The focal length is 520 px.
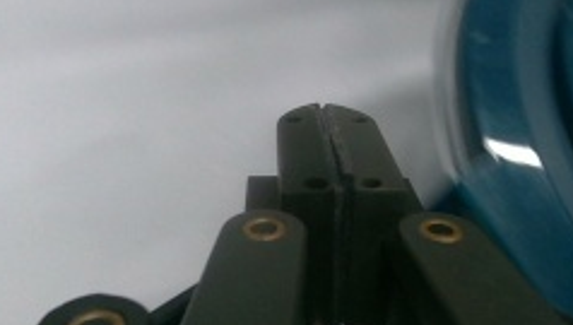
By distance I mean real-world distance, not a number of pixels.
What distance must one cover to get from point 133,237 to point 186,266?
0.02 meters

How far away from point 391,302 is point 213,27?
11.5 centimetres

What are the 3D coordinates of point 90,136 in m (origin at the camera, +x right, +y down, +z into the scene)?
(-0.055, -0.007, 0.145)

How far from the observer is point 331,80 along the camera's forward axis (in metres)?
0.17

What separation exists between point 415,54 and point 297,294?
0.13 metres

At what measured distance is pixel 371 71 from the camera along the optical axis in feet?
0.56

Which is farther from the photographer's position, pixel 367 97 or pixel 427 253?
pixel 367 97

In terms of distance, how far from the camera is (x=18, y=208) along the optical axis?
0.438 ft

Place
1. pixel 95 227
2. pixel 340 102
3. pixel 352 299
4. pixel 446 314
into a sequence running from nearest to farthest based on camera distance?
pixel 446 314, pixel 352 299, pixel 95 227, pixel 340 102

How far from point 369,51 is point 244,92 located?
4.6cm

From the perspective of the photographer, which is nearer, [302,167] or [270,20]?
[302,167]

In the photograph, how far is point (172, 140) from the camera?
0.15m

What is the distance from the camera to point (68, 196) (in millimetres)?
137

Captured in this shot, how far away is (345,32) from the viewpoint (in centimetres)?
17.5

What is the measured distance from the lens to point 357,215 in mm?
84

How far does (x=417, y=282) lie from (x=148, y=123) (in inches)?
3.99

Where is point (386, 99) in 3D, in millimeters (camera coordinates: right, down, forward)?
(32, -20, 166)

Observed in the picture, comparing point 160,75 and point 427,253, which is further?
point 160,75

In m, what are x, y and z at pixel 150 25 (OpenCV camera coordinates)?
(-0.043, -0.043, 0.165)

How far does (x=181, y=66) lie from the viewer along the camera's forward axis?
6.30 inches

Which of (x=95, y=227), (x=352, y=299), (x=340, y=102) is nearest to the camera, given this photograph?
(x=352, y=299)

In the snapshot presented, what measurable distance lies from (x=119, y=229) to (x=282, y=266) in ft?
0.25

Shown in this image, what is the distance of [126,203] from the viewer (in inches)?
5.45
